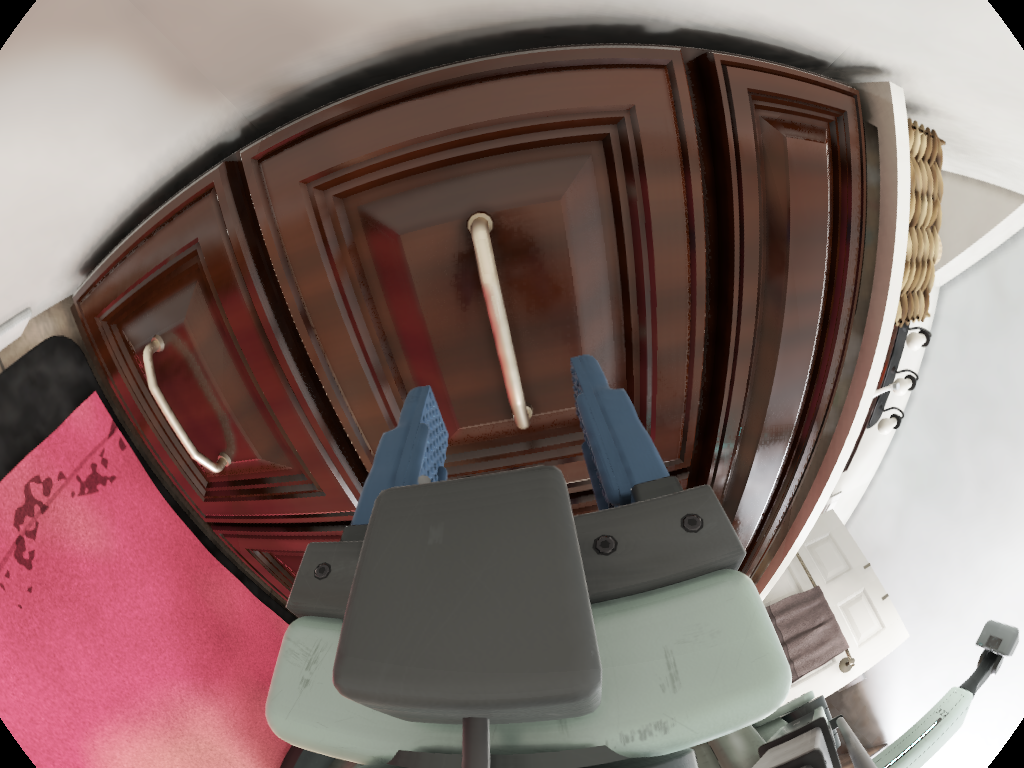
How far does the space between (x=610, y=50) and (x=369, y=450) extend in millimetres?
324

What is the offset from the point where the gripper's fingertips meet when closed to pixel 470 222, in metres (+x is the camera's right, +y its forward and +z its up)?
(-0.020, 0.032, 0.096)

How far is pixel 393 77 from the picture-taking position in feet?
0.61

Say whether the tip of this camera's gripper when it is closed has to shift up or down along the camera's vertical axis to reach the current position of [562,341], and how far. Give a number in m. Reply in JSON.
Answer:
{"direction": "up", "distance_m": 0.034}

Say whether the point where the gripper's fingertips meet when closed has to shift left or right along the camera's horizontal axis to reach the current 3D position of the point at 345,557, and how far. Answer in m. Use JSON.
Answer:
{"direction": "left", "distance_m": 0.034}

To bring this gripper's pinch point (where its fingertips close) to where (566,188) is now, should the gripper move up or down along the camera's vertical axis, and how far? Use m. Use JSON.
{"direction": "up", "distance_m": 0.117}

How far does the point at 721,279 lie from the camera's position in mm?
228

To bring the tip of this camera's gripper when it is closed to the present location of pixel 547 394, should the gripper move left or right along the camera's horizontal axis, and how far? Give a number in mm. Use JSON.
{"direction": "right", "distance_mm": 27}

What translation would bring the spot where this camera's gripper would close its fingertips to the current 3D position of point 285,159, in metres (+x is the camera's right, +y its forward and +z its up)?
(-0.132, 0.004, 0.140)

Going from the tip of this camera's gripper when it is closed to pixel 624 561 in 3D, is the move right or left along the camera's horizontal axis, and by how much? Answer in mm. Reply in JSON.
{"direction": "right", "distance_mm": 23}

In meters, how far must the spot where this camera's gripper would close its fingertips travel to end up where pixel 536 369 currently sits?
0.09

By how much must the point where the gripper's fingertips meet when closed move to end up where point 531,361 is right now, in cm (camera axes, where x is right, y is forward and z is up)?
(1.6, 8.3, 2.1)

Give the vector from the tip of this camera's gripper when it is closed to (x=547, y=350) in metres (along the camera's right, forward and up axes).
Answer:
(0.026, 0.079, 0.028)

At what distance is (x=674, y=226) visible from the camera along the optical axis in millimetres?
195

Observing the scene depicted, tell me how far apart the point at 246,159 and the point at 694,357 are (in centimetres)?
33.2

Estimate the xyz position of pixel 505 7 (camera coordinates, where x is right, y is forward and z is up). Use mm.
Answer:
(-3, 117, 191)

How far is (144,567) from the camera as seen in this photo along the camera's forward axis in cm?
27.6

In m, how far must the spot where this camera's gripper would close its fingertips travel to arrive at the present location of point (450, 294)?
0.09

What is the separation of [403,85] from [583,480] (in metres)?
0.31

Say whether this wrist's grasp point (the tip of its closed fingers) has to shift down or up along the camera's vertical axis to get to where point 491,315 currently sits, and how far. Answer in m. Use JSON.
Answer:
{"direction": "up", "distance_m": 0.042}
